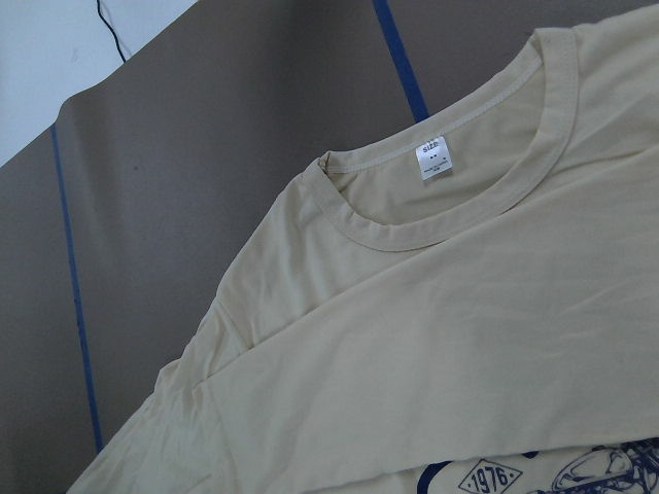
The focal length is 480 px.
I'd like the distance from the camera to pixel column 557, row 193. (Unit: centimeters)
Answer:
27.3 cm
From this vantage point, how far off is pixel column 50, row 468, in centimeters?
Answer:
49.9 cm
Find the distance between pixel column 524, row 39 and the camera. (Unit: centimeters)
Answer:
29.1 cm
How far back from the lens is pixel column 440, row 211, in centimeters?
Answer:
30.8 cm
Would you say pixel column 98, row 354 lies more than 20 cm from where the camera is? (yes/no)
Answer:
yes
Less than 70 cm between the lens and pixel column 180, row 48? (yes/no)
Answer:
yes
